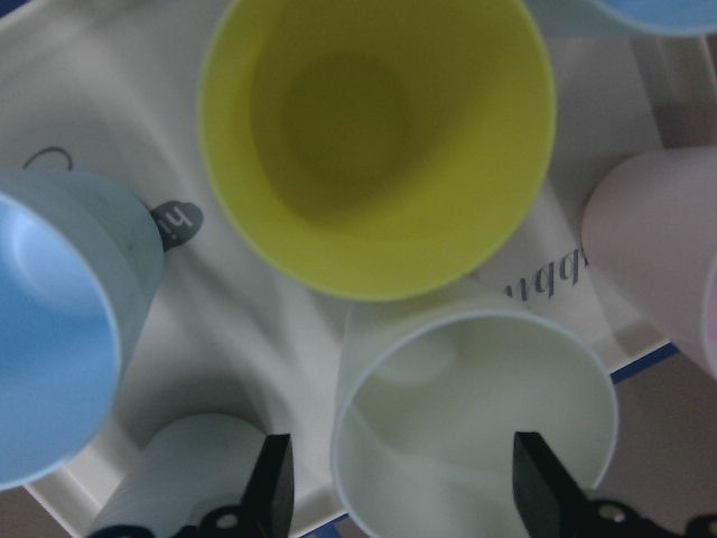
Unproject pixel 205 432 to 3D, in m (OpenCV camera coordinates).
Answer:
(-0.059, 0.061, 0.193)

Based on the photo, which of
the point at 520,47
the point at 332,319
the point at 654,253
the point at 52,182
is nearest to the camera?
the point at 520,47

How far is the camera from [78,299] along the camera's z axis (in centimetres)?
18.6

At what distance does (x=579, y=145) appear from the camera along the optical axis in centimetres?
19.7

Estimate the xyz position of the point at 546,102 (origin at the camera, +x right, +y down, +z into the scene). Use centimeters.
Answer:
(3.9, -3.5, 10.9)

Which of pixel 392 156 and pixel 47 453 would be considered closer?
pixel 47 453

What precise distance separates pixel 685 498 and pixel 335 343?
204 millimetres

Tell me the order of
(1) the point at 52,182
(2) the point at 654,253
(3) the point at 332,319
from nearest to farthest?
(1) the point at 52,182 < (2) the point at 654,253 < (3) the point at 332,319

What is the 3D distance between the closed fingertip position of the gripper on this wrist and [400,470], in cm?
0.9

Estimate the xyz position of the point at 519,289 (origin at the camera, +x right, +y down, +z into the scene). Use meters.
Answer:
(0.063, 0.009, 0.210)

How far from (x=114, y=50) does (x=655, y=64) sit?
19.2 cm

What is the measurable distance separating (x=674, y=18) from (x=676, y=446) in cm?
21.2

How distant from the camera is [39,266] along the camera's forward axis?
7.16 inches

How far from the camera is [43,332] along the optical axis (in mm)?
174

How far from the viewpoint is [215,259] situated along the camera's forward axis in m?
0.192

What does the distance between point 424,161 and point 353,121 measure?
0.101 feet

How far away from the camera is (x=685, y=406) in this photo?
245 mm

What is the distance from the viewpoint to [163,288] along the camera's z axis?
193 mm

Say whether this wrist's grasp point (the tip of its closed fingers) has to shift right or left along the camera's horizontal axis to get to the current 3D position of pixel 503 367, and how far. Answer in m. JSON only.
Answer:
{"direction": "right", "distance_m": 0.038}

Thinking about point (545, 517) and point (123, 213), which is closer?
point (545, 517)

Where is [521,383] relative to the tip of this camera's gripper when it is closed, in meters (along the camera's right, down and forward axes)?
(0.041, -0.020, 0.012)

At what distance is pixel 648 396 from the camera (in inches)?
9.44

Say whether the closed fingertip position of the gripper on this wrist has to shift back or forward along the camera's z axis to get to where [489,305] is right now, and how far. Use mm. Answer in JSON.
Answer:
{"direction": "back", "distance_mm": 31}

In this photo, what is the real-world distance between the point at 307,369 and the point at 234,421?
1.37 inches

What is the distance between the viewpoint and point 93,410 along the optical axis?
0.129 meters

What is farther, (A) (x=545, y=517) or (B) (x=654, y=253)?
(B) (x=654, y=253)

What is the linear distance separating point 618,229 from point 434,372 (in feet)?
0.288
